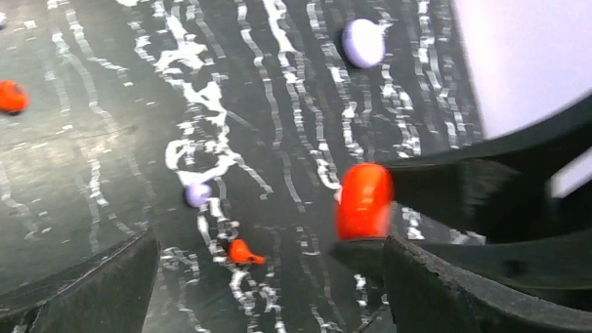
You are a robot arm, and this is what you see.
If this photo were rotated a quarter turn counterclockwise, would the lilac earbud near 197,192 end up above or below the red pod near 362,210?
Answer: below
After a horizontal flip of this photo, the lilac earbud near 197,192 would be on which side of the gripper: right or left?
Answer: right
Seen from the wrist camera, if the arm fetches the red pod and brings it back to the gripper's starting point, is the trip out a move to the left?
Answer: no
